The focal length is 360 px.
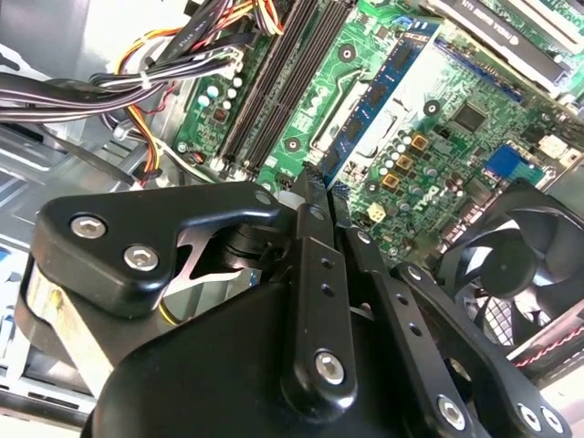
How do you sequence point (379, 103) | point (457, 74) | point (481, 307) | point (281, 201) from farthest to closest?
point (457, 74) → point (481, 307) → point (379, 103) → point (281, 201)

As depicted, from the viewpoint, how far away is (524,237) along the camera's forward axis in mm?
219

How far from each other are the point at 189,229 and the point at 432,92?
23.0 cm

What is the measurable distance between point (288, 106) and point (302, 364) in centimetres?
22.2

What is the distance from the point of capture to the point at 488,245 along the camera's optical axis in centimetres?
24.1

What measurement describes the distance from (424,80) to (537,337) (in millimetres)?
175

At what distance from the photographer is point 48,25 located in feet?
0.819

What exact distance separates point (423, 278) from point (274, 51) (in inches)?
7.19

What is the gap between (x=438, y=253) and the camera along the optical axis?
0.918ft

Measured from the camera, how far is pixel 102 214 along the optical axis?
0.254ft

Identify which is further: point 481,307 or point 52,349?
point 481,307

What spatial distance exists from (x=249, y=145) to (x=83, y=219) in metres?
0.207

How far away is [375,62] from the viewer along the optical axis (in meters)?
0.247

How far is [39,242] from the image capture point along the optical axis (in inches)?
2.74

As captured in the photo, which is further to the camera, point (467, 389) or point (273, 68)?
point (273, 68)

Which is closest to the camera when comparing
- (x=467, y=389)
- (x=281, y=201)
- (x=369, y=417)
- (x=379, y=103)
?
(x=369, y=417)

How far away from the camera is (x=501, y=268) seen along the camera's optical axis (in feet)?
0.723

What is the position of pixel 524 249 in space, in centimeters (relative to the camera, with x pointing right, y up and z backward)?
(13.9, -1.9, -21.3)

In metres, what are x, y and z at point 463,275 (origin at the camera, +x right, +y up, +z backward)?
(0.121, -0.041, -0.253)

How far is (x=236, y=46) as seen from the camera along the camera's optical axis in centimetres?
22.3

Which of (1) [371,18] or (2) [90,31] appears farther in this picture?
(2) [90,31]

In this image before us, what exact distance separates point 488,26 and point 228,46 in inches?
5.21

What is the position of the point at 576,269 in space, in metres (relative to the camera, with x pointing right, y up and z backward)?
(0.145, -0.027, -0.182)
